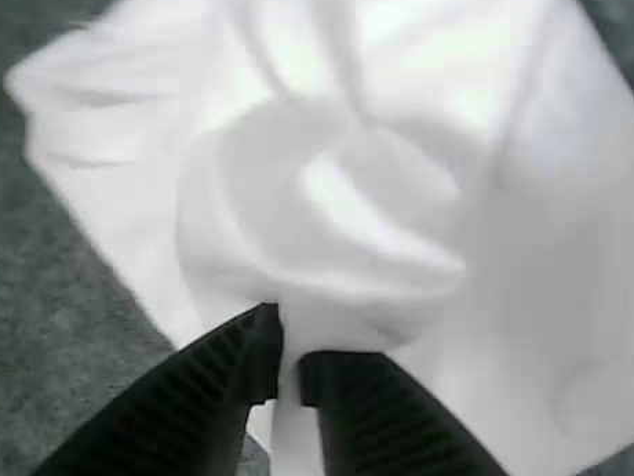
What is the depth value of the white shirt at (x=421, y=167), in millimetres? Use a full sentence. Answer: In camera coordinates, the white shirt at (x=421, y=167) has a depth of 149mm.
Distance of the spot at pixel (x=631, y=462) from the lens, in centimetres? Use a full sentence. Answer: Along the camera's viewing axis, the spot at pixel (x=631, y=462) is 19.9cm out.
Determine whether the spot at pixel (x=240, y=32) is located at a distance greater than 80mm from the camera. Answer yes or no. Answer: yes
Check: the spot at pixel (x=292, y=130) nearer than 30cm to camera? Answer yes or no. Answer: yes
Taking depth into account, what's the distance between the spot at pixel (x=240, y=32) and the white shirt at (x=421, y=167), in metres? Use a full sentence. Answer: The segment joining the spot at pixel (x=240, y=32) and the white shirt at (x=421, y=167) has a length of 0.052m.
